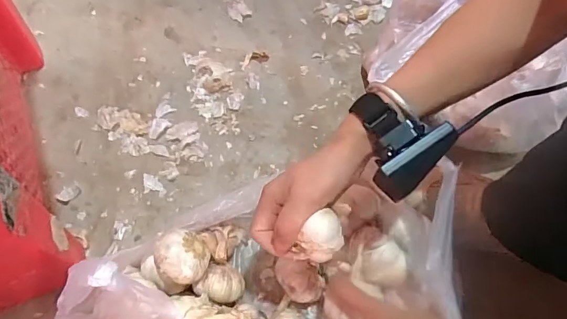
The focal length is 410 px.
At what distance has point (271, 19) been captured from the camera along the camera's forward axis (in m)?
0.671

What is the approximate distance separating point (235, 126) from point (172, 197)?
0.133 m

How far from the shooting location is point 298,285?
0.428 meters

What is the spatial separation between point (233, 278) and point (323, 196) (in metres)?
0.171

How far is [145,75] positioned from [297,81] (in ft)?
0.759

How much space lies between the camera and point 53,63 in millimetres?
619

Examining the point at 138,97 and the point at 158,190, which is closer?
the point at 158,190

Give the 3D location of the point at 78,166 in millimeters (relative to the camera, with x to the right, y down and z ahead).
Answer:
(-274, 9, 546)

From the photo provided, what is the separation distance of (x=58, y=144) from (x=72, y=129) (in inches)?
1.12

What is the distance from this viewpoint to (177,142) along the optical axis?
0.565 metres

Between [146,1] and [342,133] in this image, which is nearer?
[342,133]

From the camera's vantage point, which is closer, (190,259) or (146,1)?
(190,259)

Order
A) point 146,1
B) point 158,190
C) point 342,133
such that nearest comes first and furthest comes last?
point 342,133
point 158,190
point 146,1

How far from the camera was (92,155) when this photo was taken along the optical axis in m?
0.553

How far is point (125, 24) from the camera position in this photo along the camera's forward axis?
26.02 inches

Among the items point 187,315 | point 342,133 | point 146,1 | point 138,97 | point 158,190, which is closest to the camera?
point 342,133

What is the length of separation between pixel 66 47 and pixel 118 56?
8.3cm

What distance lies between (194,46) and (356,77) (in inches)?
10.22

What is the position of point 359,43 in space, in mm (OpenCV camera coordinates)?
(122, -186, 656)

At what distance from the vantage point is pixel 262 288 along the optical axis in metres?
0.477

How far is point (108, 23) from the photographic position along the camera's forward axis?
66.1 centimetres

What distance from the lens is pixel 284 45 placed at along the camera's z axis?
651mm

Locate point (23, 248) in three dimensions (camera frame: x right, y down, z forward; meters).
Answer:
(-0.215, 0.073, 0.336)
